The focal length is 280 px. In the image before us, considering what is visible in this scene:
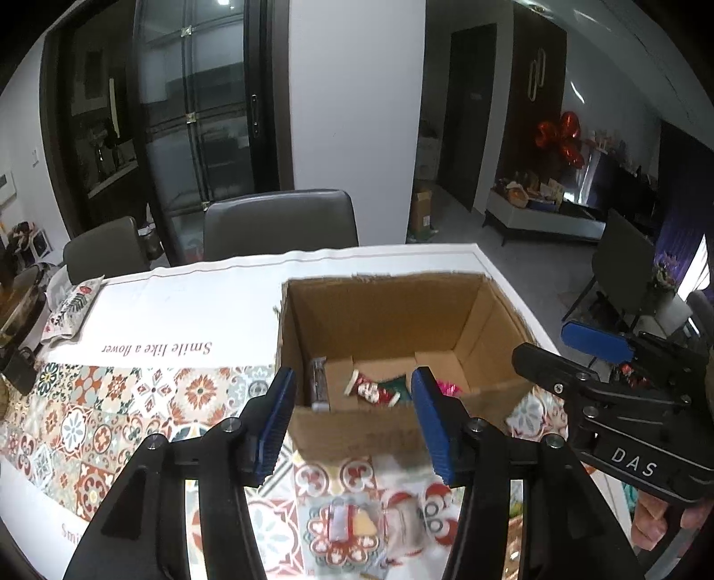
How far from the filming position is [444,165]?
2.965m

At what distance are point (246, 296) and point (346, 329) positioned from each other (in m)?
0.249

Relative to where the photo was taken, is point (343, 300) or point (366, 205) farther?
point (366, 205)

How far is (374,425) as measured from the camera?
0.197 meters

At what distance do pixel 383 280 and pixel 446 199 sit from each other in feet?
9.642

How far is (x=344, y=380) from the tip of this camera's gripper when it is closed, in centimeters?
22.4

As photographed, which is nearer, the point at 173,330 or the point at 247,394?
the point at 247,394

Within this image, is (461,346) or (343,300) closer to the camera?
(343,300)

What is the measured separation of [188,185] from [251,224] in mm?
973

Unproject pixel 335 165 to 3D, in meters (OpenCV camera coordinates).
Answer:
(-0.084, -0.639, 1.158)

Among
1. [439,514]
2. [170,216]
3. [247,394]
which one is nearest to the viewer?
[439,514]

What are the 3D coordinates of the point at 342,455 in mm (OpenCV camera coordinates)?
(-13, 162, 261)

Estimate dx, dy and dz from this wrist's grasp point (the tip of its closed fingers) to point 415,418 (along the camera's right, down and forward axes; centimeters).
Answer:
(4.8, 5.5, 6.7)

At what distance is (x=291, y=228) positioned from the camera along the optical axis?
60.2 centimetres

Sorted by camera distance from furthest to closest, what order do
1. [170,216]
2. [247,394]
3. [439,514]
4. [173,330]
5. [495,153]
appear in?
[495,153] → [170,216] → [173,330] → [247,394] → [439,514]

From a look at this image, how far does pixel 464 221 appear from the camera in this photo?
2.389 metres

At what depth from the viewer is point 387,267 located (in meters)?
0.554

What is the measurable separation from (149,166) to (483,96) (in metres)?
2.762

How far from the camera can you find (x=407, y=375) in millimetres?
357

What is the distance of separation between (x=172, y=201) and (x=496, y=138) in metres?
2.529

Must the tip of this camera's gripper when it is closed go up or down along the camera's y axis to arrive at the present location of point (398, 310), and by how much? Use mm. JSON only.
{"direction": "up", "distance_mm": 27}

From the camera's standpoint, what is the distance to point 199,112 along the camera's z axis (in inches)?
36.24

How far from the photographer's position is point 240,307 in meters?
0.462

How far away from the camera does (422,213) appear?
4.637 feet

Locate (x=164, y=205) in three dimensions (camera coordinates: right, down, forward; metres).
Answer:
(-1.064, -0.554, 1.201)

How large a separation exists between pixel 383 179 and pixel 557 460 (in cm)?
135.3

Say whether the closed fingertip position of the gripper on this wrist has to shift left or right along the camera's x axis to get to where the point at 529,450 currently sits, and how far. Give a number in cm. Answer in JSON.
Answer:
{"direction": "right", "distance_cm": 5.7}
